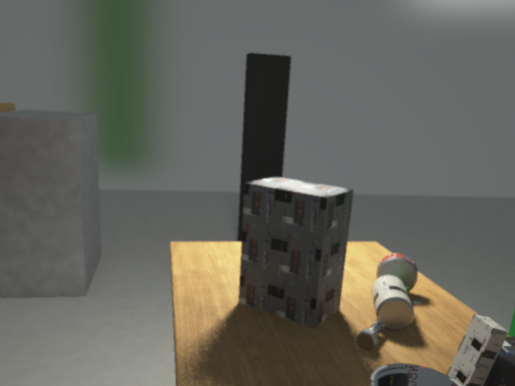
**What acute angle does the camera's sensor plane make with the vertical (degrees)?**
11

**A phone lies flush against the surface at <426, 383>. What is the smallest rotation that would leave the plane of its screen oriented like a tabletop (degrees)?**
80

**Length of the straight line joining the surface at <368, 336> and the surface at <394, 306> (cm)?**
10

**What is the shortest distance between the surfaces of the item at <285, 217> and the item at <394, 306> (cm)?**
6

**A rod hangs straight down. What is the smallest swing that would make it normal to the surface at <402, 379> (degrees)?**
80

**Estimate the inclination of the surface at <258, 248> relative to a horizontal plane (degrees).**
90

